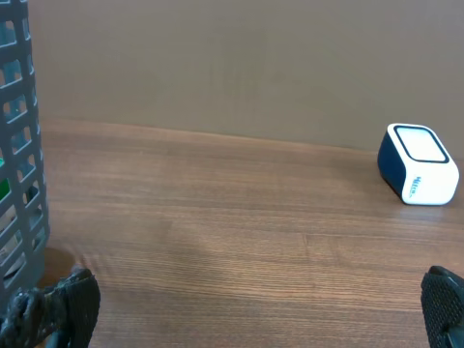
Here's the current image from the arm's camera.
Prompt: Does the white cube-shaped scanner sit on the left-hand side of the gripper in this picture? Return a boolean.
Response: false

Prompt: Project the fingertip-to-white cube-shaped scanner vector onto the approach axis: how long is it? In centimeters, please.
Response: approx. 34.3 centimeters

